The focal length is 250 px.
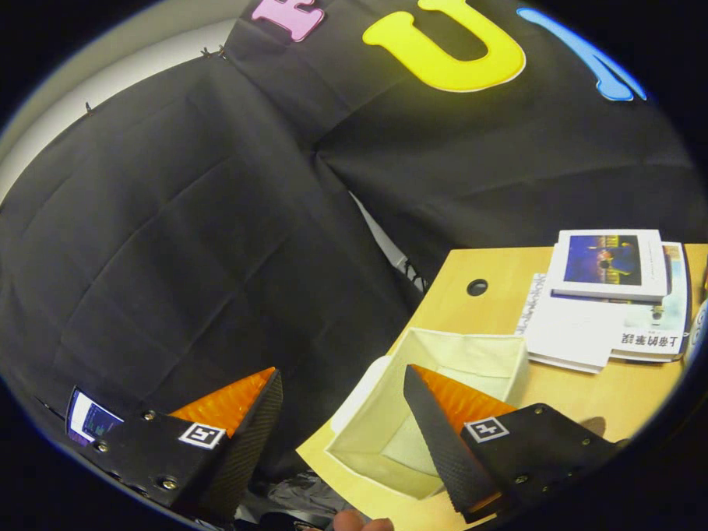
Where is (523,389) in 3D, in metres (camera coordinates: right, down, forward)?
(0.266, 0.219, 0.287)

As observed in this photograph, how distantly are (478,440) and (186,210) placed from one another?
786 mm

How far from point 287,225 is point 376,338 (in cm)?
60.1

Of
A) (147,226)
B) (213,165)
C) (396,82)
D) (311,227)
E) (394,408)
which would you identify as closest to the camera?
(394,408)

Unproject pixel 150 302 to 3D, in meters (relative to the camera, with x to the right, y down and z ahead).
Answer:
(-0.558, 0.114, 0.534)

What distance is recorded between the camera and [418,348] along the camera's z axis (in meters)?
0.40

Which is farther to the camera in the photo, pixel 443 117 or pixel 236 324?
pixel 236 324

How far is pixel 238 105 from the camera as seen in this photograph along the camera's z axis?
2.107 feet

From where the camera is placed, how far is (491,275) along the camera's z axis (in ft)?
1.91

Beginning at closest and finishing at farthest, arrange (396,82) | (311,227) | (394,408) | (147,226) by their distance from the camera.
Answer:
(394,408) < (396,82) < (147,226) < (311,227)

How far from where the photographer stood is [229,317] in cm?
67.6

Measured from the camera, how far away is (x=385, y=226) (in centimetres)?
94.9

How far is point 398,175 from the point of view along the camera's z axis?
72.0cm

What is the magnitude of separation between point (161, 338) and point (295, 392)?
0.51 meters

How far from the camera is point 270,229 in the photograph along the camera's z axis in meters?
0.75

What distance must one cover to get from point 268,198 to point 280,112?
1.259 ft

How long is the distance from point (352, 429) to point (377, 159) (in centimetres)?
77.1

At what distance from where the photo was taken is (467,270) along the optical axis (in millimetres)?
655

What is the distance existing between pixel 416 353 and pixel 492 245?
1.565ft

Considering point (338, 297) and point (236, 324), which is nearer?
point (236, 324)

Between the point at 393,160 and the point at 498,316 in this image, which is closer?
the point at 498,316

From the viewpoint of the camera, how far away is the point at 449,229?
755mm

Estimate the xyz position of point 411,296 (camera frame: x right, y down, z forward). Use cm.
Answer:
(25.6, 15.5, 110.5)
